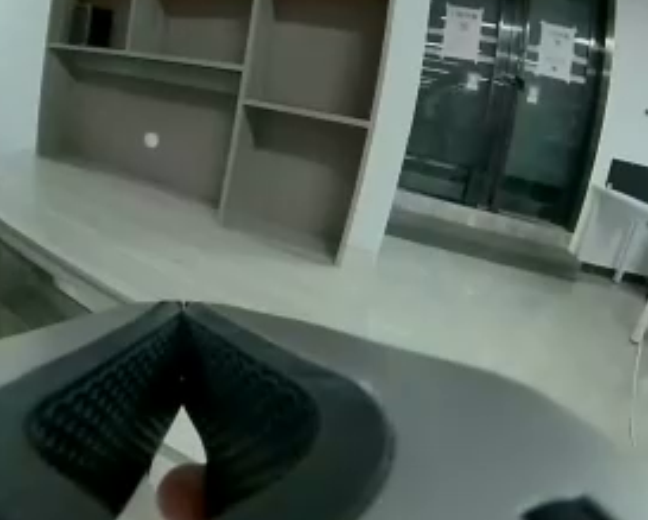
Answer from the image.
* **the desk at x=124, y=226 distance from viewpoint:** 0.60 metres
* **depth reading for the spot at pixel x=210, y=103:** 0.76 metres
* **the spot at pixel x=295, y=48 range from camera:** 0.68 metres
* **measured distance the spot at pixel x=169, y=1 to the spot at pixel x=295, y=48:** 0.36 metres
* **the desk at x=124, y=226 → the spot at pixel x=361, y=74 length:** 0.56 metres
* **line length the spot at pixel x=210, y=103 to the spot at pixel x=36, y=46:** 0.71 metres
